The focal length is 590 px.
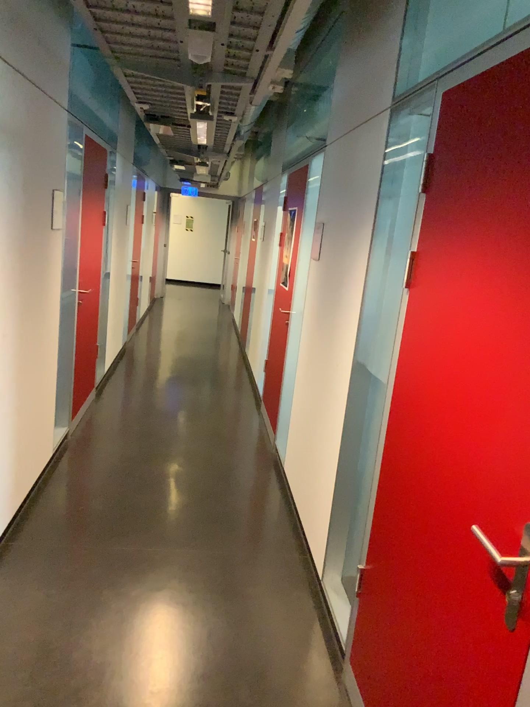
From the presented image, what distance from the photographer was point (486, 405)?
138 cm

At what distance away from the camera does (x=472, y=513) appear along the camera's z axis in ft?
4.62

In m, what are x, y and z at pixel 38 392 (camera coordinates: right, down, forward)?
(-1.16, 0.24, 3.03)

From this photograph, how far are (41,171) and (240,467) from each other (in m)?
2.26

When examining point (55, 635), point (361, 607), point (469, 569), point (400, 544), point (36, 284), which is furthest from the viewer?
point (36, 284)

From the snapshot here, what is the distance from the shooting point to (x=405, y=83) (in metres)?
2.31

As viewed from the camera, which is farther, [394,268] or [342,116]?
[342,116]

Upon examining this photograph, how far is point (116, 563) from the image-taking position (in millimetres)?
2770

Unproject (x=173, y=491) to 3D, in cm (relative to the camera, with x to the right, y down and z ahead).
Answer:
(-55, 88, 356)

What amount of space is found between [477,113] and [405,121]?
81cm

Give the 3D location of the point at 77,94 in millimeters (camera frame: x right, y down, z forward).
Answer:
(-1062, -1432, 3342)

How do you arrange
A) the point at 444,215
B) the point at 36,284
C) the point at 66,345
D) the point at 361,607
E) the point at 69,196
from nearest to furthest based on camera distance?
the point at 444,215, the point at 361,607, the point at 36,284, the point at 69,196, the point at 66,345

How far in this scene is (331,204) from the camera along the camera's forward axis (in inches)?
124

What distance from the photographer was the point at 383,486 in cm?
204

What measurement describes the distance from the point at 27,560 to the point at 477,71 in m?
2.66

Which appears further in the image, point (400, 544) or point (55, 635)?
point (55, 635)

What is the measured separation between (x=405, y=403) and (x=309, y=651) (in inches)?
45.0

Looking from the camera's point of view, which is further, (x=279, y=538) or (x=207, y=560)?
(x=279, y=538)

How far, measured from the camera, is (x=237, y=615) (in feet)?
8.20

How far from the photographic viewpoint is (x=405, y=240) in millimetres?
2307

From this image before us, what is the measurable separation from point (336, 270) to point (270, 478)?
5.10 feet

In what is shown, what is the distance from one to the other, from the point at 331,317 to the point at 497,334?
187 centimetres

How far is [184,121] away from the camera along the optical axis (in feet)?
13.3
